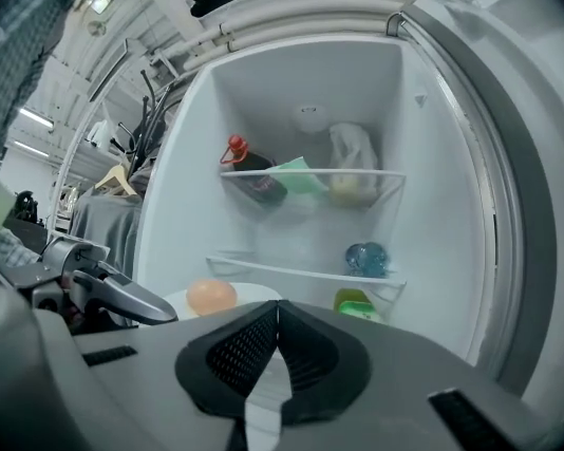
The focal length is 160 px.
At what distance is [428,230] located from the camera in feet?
0.621

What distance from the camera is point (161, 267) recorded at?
0.226 m

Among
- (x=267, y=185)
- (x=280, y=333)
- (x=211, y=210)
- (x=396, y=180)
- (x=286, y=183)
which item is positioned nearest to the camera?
(x=280, y=333)

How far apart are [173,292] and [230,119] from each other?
0.426 m

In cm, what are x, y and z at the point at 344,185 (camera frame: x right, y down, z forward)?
(16.2, -10.4, 39.2)

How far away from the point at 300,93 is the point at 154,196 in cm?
38.7

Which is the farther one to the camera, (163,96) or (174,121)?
(163,96)

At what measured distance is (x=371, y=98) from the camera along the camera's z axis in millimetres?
296

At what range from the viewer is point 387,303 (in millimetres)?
286

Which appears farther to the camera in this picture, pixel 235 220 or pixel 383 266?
pixel 235 220

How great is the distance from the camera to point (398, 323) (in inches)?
8.92

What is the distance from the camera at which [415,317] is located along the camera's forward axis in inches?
7.25

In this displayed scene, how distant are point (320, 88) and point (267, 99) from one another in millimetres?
136

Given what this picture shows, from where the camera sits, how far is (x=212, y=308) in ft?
0.458

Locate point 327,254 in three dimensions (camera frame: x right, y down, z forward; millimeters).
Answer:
(159, 98, 536)

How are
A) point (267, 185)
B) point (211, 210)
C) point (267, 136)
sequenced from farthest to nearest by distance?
point (267, 136) > point (267, 185) > point (211, 210)

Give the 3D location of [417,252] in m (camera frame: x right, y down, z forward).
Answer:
(0.218, 0.044, 0.212)

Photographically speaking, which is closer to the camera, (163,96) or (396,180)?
(396,180)

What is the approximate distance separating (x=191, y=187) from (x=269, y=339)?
0.298 m

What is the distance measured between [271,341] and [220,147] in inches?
15.65

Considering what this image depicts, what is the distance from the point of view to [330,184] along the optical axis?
41.3 cm

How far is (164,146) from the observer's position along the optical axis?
0.233 meters

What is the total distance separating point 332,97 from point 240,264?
442 mm
